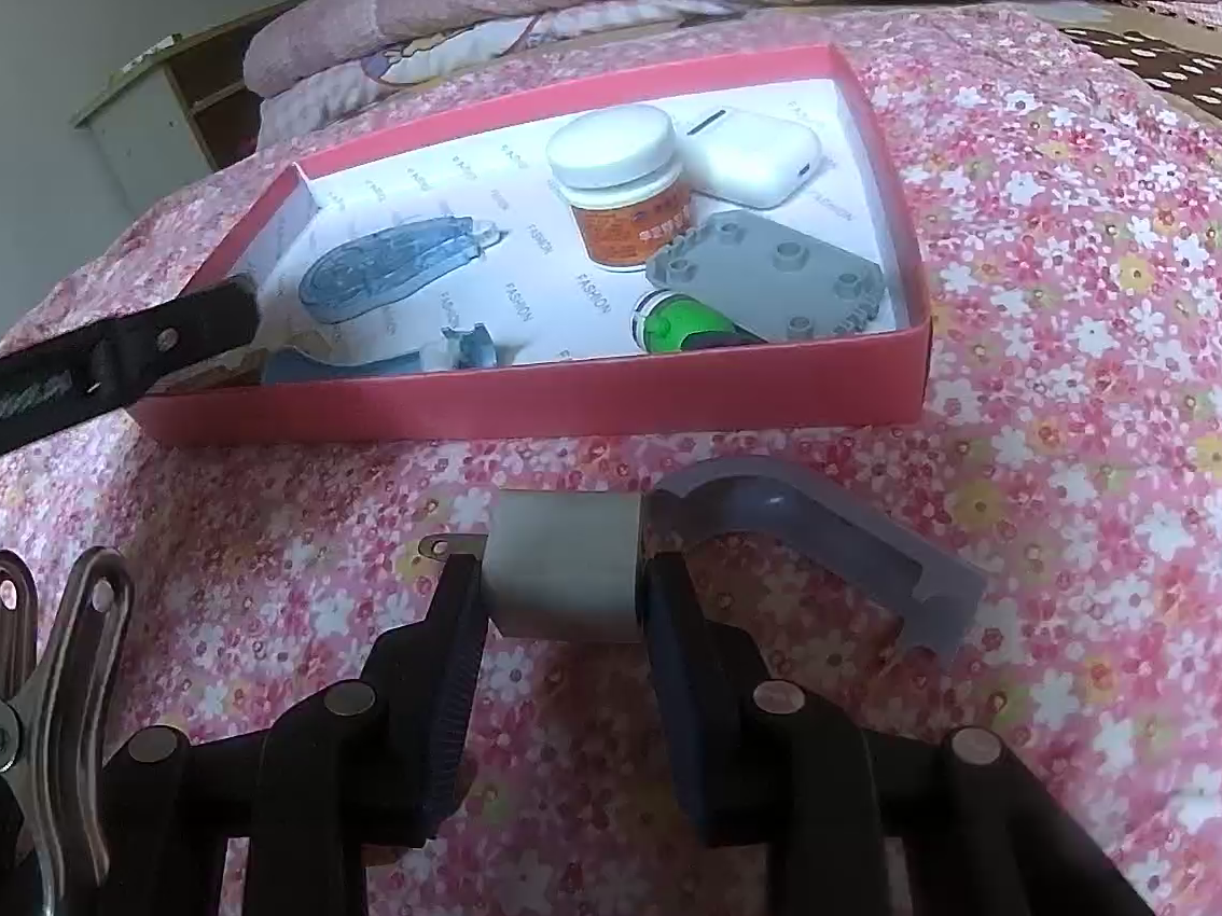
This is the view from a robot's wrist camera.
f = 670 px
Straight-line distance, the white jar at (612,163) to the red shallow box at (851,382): 10 cm.
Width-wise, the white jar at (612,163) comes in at 4 cm.
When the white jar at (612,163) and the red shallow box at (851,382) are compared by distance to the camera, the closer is the red shallow box.
